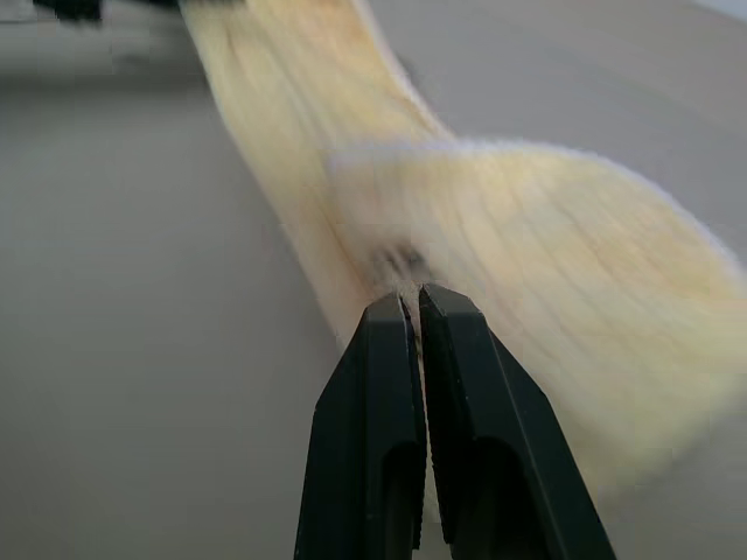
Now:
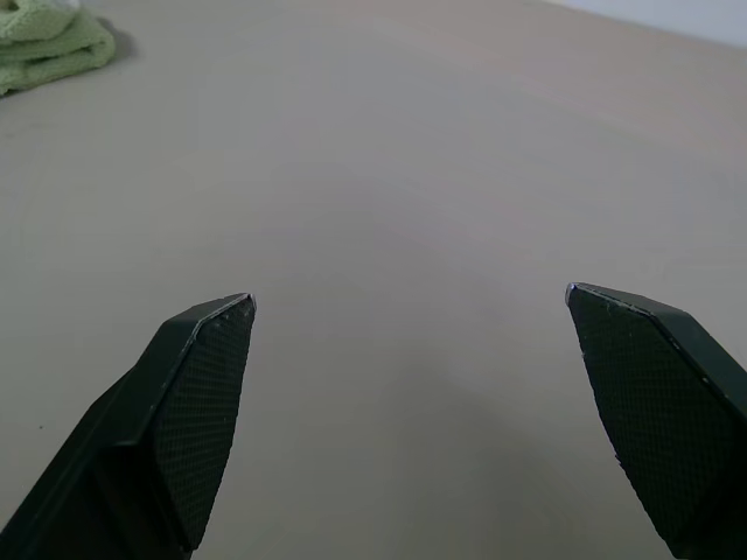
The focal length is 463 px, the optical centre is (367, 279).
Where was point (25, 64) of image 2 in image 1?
out of view
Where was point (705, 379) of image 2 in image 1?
on the gripper
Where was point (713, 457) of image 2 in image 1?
on the gripper
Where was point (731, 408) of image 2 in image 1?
on the gripper
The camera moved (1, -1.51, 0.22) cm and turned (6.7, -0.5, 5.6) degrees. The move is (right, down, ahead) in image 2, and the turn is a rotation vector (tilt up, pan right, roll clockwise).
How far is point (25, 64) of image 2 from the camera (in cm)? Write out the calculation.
Match in image 1: out of view, so can't triangulate
Depth by eye ~ 37.2 cm
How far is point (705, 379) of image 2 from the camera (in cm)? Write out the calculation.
Match in image 1: it moves with the camera, so can't triangulate
Depth by eye ~ 6.2 cm
